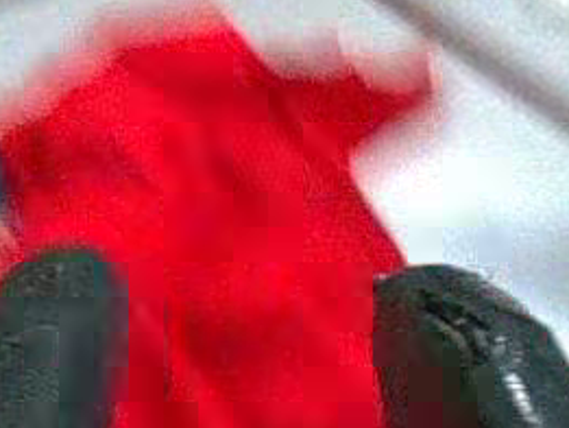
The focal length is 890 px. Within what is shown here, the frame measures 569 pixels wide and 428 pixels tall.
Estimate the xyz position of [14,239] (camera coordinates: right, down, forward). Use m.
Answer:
(-0.107, 0.010, 0.343)

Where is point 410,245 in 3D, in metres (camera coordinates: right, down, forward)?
(0.058, 0.015, 0.427)

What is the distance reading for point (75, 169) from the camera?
409mm

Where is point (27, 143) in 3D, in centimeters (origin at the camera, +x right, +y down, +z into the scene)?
(-12.6, -3.5, 42.5)

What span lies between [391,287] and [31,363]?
0.042 m

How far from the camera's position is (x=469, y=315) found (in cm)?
8.2

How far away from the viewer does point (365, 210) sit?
1.455ft

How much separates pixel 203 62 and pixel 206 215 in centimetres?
18.1

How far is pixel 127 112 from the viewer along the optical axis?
475 mm

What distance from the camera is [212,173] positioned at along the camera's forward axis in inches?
17.18

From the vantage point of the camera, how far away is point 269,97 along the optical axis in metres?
0.535

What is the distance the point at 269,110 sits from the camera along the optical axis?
20.49 inches

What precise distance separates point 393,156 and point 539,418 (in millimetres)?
431

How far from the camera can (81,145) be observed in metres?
0.421

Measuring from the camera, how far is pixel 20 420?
6.4 centimetres
